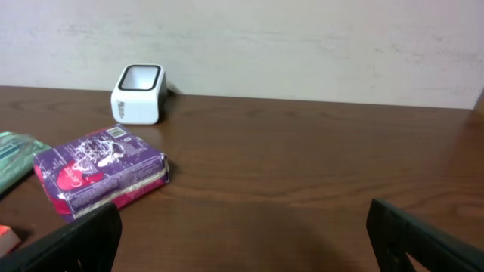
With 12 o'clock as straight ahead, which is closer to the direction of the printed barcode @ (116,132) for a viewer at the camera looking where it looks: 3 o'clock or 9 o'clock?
9 o'clock
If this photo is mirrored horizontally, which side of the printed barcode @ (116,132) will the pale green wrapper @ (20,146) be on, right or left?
right
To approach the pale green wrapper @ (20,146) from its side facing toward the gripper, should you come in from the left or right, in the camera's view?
right
